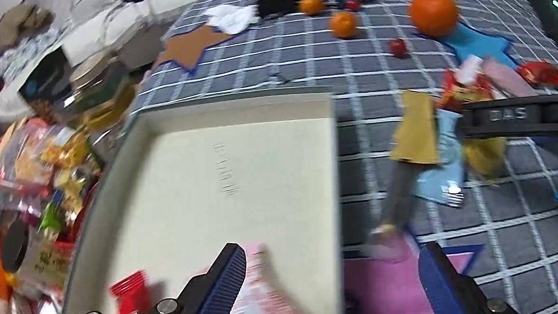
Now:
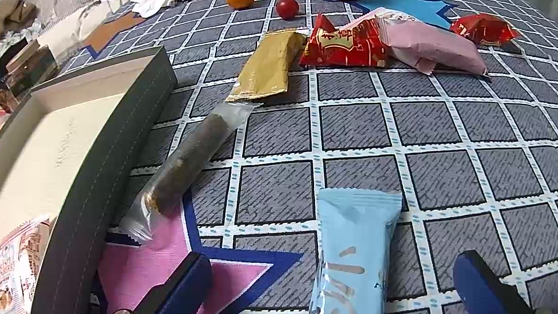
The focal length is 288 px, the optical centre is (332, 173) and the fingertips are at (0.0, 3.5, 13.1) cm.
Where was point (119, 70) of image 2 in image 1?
[274, 102]
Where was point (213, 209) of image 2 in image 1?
[424, 224]
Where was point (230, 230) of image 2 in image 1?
[441, 235]
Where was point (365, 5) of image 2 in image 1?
[451, 44]
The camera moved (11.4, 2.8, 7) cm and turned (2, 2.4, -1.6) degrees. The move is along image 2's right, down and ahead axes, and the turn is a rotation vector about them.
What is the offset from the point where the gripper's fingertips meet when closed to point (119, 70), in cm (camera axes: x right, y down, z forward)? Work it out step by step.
Match in image 1: (274, 102)
Lens distortion: too large to triangulate
Depth ≈ 17.8 cm
Right of the camera ≈ -17.5 cm
Down from the camera ≈ -8.4 cm
From the fingertips = (right, down, depth) − fingertips = (-17.5, -8.4, 17.8) − (0.0, 3.5, 13.1) = (-17.5, -11.9, 4.7) cm
Would closing now pinch that exact spot? no
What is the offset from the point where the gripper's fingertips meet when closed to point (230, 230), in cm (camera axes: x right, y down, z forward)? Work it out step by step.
Match in image 1: (441, 235)
Lens distortion: too large to triangulate
Depth ≈ 12.1 cm
Right of the camera ≈ -4.5 cm
Down from the camera ≈ 2.5 cm
From the fingertips = (right, down, depth) − fingertips = (-4.5, 2.5, 12.1) − (0.0, 3.5, 13.1) = (-4.5, -1.0, -1.0) cm
Would closing now pinch that exact spot? maybe
